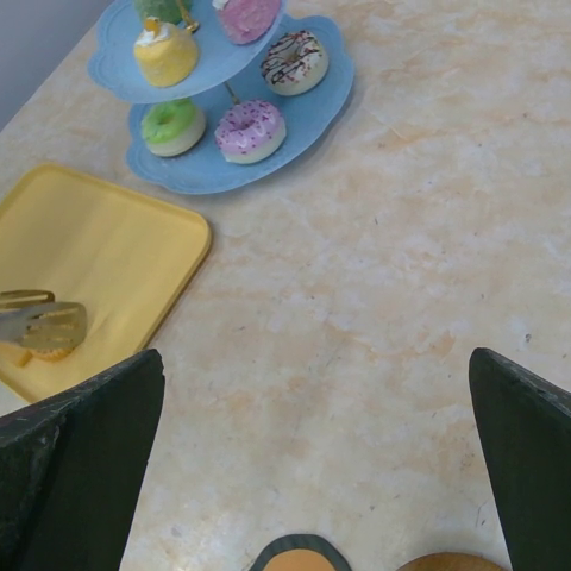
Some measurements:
Which direction, right or left, takes the gripper farther from the purple donut?
(1) right
(2) left
Answer:
1
Straight-line check: does the yellow pastry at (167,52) lie within 71 cm of the fingertips?
(1) No
(2) Yes
Answer:
2
Would a 30 cm forward shift leave the gripper's fingertips beyond the purple donut?
(1) Yes
(2) No
Answer:
2
